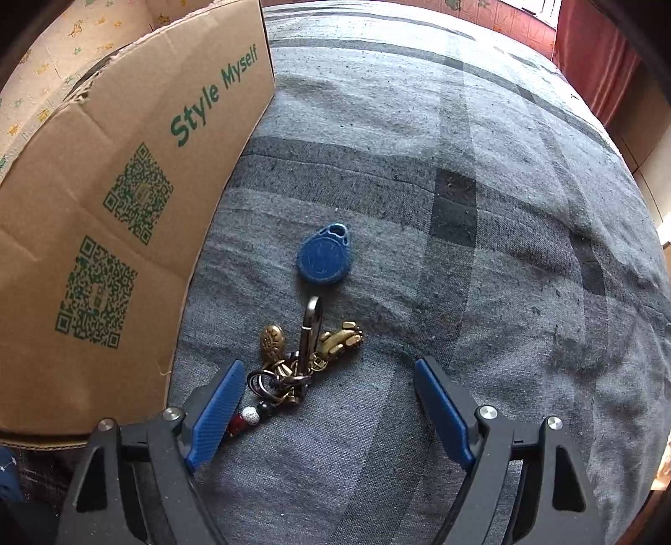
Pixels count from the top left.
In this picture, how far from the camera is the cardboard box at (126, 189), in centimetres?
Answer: About 6.9 centimetres
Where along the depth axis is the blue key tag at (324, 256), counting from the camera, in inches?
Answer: About 4.8 inches
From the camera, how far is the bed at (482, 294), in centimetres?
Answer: About 11.3 centimetres
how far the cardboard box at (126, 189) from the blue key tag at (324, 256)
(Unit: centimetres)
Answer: About 9.5 centimetres
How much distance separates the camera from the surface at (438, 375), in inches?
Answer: About 3.5 inches
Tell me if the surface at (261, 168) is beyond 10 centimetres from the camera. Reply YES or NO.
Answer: YES
